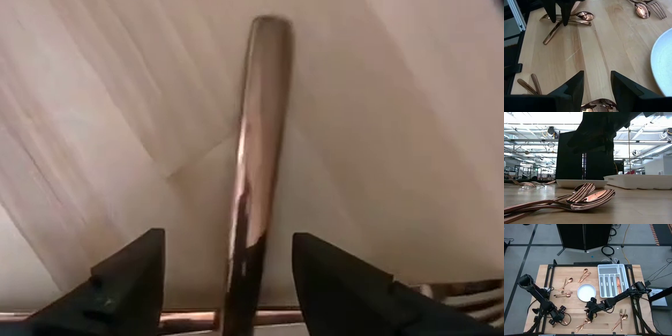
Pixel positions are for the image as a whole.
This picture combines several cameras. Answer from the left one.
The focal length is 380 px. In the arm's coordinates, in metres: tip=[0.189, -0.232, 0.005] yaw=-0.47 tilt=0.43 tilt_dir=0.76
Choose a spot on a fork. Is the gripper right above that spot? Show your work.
Fork: at (459, 295)
Where the gripper would land: (227, 250)
Gap right in the picture ≈ 0.088 m
Gap up in the picture ≈ -0.018 m
Picture right, in the arm's axes = (cos(yaw), sin(yaw)) = (cos(-0.47), sin(-0.47)) = (0.892, -0.453)
Picture up, in the arm's axes = (-sin(yaw), cos(yaw)) = (0.453, 0.892)
Move = gap right · picture right + gap up · picture up = 0.088 · (0.892, -0.453) + (-0.018) · (0.453, 0.892) = (0.070, -0.056) m
Goal = tip + move = (0.189, -0.232) + (0.070, -0.056) = (0.259, -0.288) m
Length of the move = √(0.070² + (-0.056)²) = 0.090 m
Lined up (within 0.02 m)? 0.090 ≥ 0.02, so no
